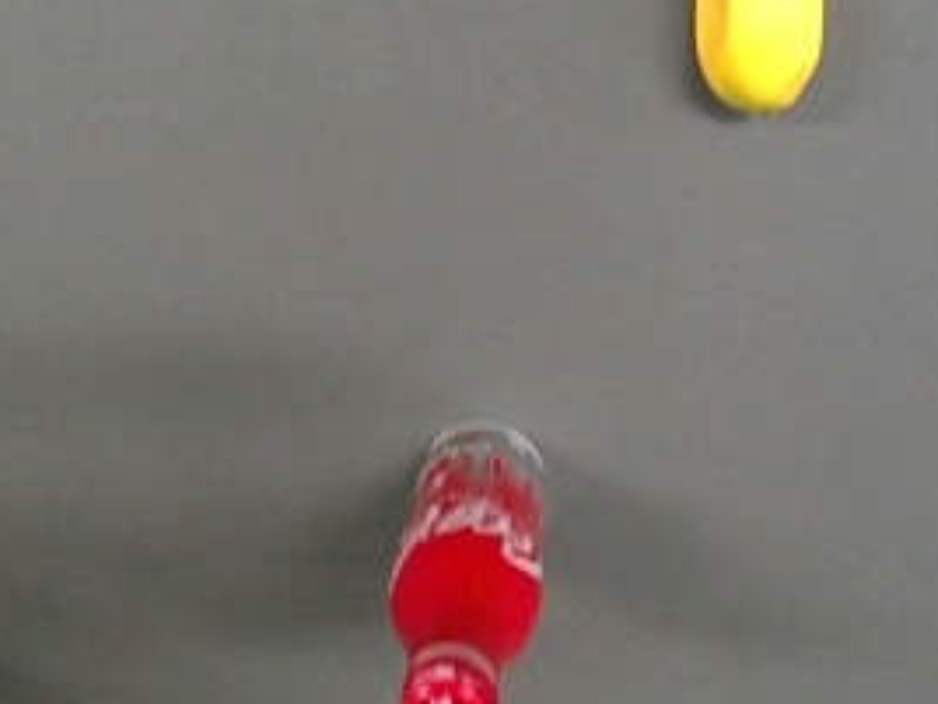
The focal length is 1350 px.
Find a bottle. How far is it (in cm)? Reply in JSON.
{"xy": [470, 558], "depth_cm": 44.3}
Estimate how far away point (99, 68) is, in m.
0.520
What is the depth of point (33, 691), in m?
0.600
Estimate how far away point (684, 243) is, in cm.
52.9
